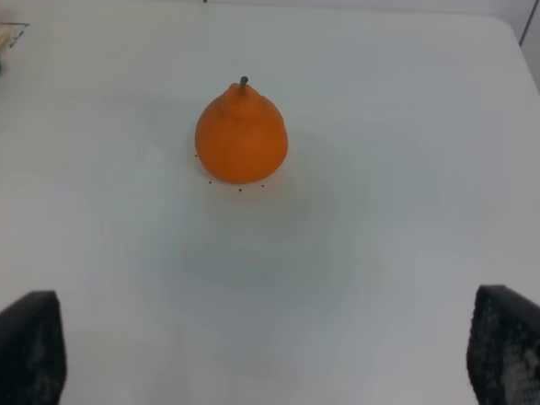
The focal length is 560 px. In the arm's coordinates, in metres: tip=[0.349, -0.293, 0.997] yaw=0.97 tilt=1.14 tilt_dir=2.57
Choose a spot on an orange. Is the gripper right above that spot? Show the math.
Orange: at (241, 139)
Where the gripper would land: below the picture
Error right in the picture: about -0.011 m
Error up in the picture: about 0.268 m
Picture right, in the arm's axes = (cos(yaw), sin(yaw)) = (cos(0.97), sin(0.97)) = (0.565, 0.825)
Picture up, in the arm's axes = (-sin(yaw), cos(yaw)) = (-0.825, 0.565)
Move = error right * picture right + error up * picture up = -0.011 * (0.565, 0.825) + 0.268 * (-0.825, 0.565) = (-0.227, 0.142) m
New position = tip + move = (0.349, -0.293) + (-0.227, 0.142) = (0.122, -0.151) m
Distance to move = sqrt((-0.227)^2 + 0.142^2) = 0.268 m
Lined up (within 0.02 m)? 0.268 >= 0.02, so no
